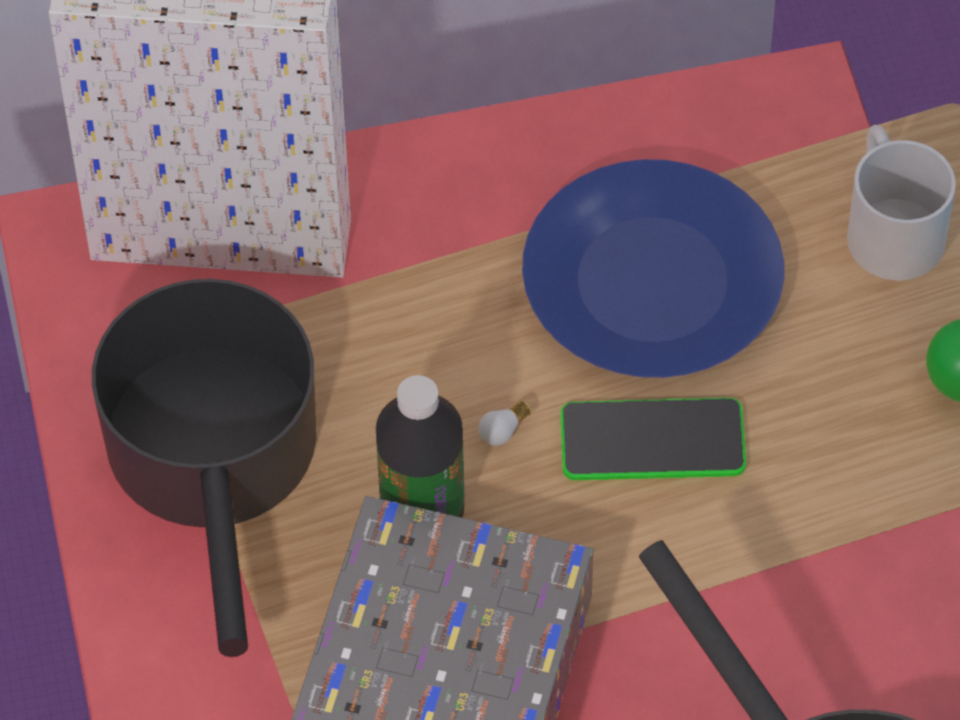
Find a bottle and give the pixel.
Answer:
[421, 449]

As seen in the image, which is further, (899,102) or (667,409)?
(899,102)

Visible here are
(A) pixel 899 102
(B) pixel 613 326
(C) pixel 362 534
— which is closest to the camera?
(C) pixel 362 534

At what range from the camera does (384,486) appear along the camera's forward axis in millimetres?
2885

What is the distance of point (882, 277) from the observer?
120.29 inches

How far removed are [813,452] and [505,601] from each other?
0.306 metres

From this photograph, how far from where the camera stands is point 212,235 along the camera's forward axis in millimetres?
3026

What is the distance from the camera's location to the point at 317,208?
117.34 inches

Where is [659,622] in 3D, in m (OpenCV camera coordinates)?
(0.136, 0.199, 2.892)

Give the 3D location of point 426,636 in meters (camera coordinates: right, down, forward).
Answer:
(-0.039, 0.203, 2.800)

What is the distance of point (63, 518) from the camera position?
9.662 feet

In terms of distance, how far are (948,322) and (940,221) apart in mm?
85

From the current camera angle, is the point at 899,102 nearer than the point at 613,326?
No

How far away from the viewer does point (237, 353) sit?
301.8 cm

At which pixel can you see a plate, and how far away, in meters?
(653,268), 3.058 meters

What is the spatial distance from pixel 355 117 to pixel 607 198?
0.462 m

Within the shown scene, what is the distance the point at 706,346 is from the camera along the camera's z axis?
3.008m

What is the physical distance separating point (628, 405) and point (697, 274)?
0.138 meters

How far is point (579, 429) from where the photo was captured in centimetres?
297.3
